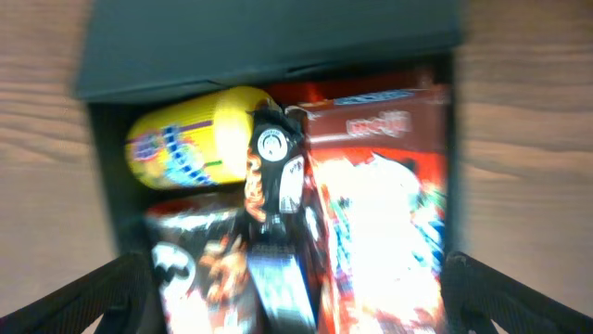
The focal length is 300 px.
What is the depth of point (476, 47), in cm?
19.6
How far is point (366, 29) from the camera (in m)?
0.134
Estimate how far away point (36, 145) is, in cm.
27.1
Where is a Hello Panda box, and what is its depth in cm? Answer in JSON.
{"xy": [375, 133], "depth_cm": 12.7}
